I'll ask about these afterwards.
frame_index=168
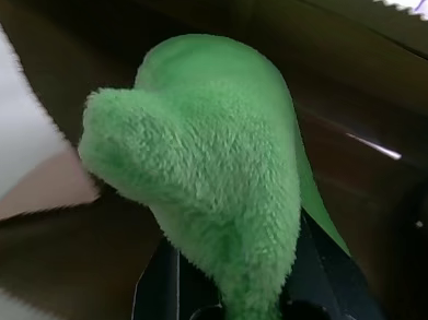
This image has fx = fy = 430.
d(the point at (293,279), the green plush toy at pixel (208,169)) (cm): 2
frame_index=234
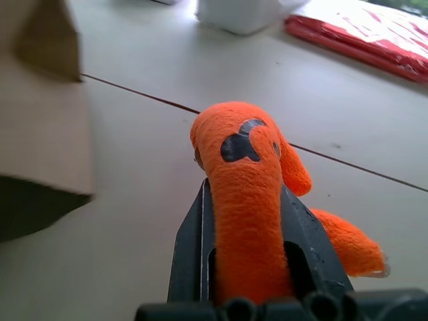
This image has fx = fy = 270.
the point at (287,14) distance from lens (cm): 38
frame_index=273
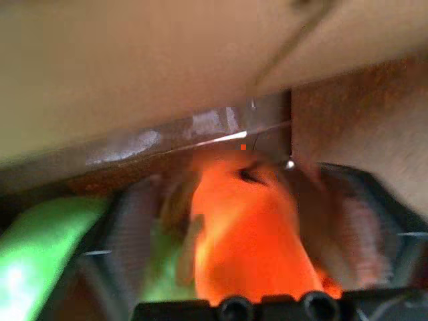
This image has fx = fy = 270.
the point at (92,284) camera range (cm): 7
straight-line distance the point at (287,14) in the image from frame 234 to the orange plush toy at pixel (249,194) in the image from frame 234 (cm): 39
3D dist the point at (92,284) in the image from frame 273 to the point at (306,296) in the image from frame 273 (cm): 5
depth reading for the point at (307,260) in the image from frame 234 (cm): 6
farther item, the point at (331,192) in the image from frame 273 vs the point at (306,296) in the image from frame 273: point at (331,192) in the image from frame 273
